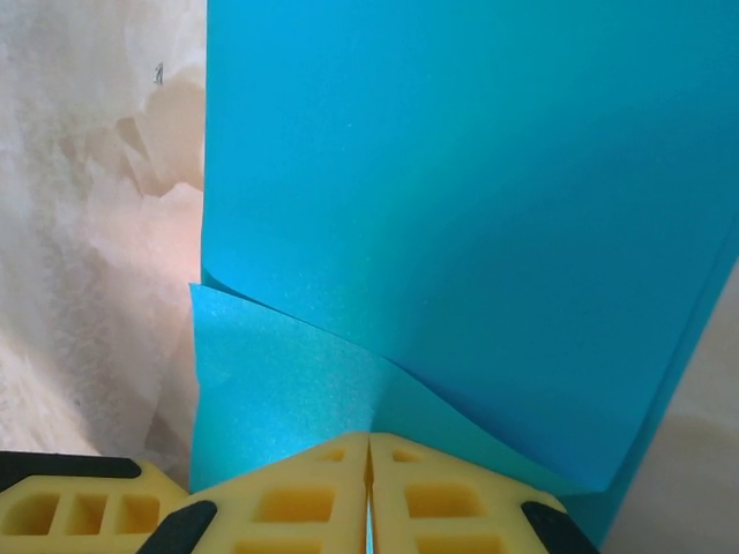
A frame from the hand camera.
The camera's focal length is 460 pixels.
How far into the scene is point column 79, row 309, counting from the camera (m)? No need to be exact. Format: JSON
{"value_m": 0.16}
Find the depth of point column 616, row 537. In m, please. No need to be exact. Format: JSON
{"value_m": 0.07}
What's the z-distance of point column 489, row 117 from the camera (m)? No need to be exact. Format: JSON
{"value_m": 0.06}
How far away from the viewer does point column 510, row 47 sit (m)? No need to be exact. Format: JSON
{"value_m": 0.06}
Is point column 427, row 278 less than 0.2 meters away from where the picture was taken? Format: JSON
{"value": true}
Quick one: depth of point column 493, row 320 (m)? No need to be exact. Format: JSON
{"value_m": 0.07}
